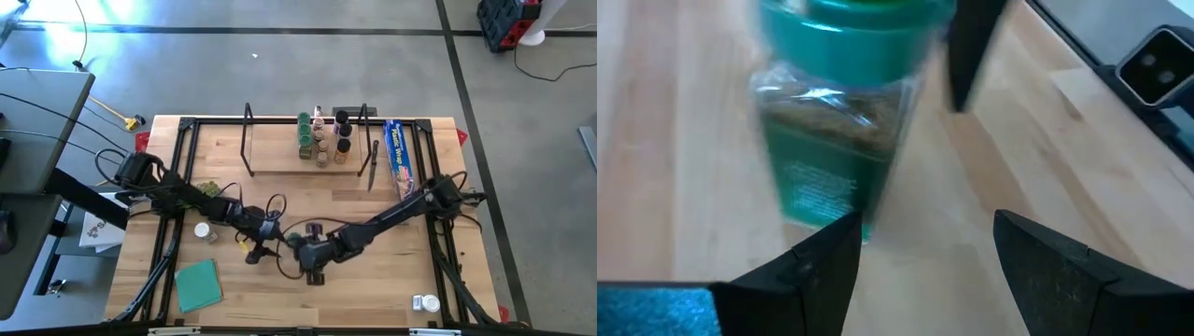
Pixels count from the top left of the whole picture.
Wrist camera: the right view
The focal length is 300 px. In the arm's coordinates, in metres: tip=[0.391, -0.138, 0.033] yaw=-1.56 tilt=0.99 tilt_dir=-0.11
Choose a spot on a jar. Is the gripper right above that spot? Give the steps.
Jar: pixel (844, 121)
Where the gripper would land: (904, 261)
Gap right in the image ≈ -0.032 m
Gap up in the image ≈ 0.019 m
Image right, in the arm's axes = (cos(yaw), sin(yaw)) = (cos(-1.56), sin(-1.56)) = (0.011, -1.000)
Image up, in the arm's axes = (-sin(yaw), cos(yaw)) = (1.000, 0.011)
Move = gap right × image right + gap up × image up = -0.032 × (0.011, -1.000) + 0.019 × (1.000, 0.011) = (0.019, 0.032) m
New position = tip + move = (0.391, -0.138) + (0.019, 0.032) = (0.410, -0.106) m
Length of the move = √(0.019² + 0.032²) = 0.037 m
Lined up (within 0.02 m)? 0.037 ≥ 0.02, so no
